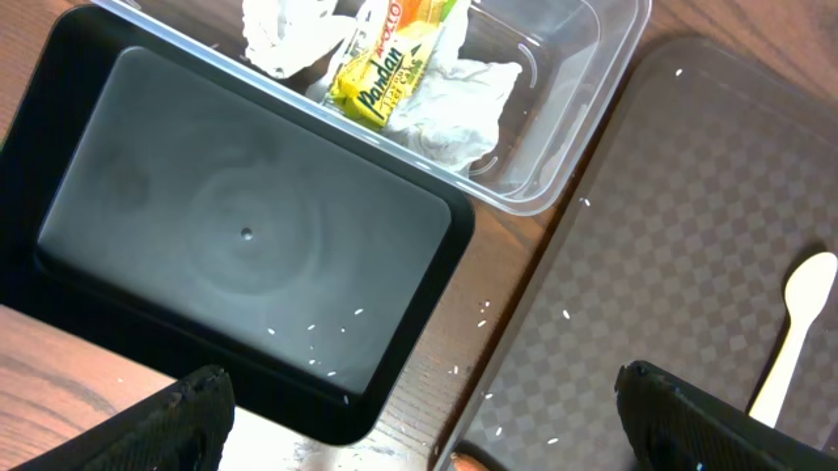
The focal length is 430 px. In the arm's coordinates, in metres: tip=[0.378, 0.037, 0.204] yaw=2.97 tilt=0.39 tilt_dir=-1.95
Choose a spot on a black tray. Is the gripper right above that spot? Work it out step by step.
Black tray: pixel (228, 226)
Going straight down, the gripper lands at: (395, 261)
Gap right in the image ≈ -0.117 m
Gap up in the image ≈ 0.023 m
Image right, in the arm's axes = (cos(yaw), sin(yaw)) = (cos(2.97), sin(2.97)) = (-0.985, 0.171)
Image up, in the arm's axes = (-sin(yaw), cos(yaw)) = (-0.171, -0.985)
Move = gap right × image right + gap up × image up = -0.117 × (-0.985, 0.171) + 0.023 × (-0.171, -0.985) = (0.111, -0.043) m
New position = tip + move = (0.378, 0.037) + (0.111, -0.043) = (0.489, -0.006) m
Length of the move = √(0.111² + (-0.043)²) = 0.119 m
Lined up (within 0.02 m)? 0.119 ≥ 0.02, so no
